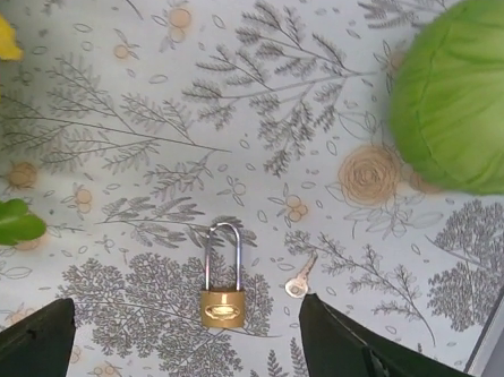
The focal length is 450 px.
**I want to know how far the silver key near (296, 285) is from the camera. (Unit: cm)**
30.8 cm

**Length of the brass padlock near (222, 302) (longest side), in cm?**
7.2 cm

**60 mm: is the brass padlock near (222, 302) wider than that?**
No

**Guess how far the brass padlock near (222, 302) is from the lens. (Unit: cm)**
30.2 cm

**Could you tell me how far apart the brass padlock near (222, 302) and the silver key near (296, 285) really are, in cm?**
5.3 cm

